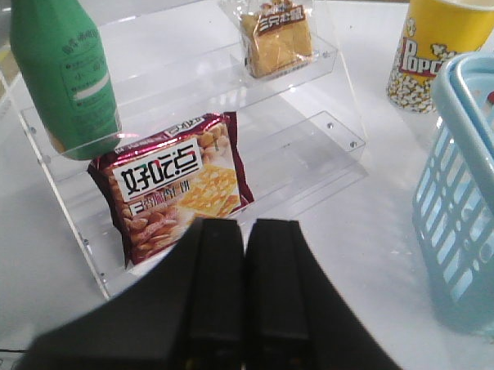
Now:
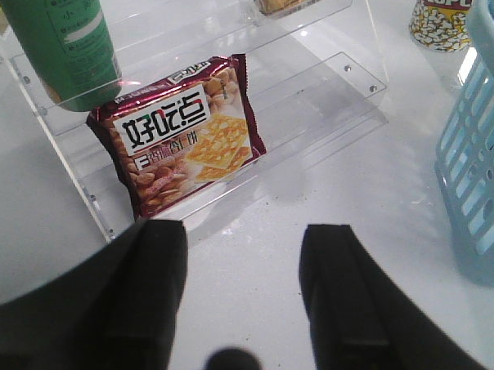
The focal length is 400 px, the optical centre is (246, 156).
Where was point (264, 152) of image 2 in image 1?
[252, 200]
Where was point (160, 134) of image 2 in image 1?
[155, 182]
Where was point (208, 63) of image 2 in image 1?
[202, 119]
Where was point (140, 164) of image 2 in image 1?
[134, 210]
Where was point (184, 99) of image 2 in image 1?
[179, 150]
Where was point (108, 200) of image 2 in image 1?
[100, 245]
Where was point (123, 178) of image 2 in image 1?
[117, 223]
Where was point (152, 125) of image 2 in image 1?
[148, 174]
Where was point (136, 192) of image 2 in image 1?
[129, 237]
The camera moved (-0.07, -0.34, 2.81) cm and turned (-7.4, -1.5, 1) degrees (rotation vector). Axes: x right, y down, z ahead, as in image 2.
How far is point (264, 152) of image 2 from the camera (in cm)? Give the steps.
In image 1: (252, 200)
Lens distortion: small
Corrected for the turn = (252, 200) rotated by (7.4, 1.5, -1) degrees = (263, 148)
Disparity in y = 148 - 152 = -4 px, too small to triangulate
Depth ≈ 43.5 cm
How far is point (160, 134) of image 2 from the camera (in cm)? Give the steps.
In image 1: (155, 182)
Lens distortion: small
Corrected for the turn = (155, 182) rotated by (7.4, 1.5, -1) degrees = (166, 132)
Disparity in x = 166 - 160 = 6 px, too small to triangulate
Depth ≈ 34.1 cm
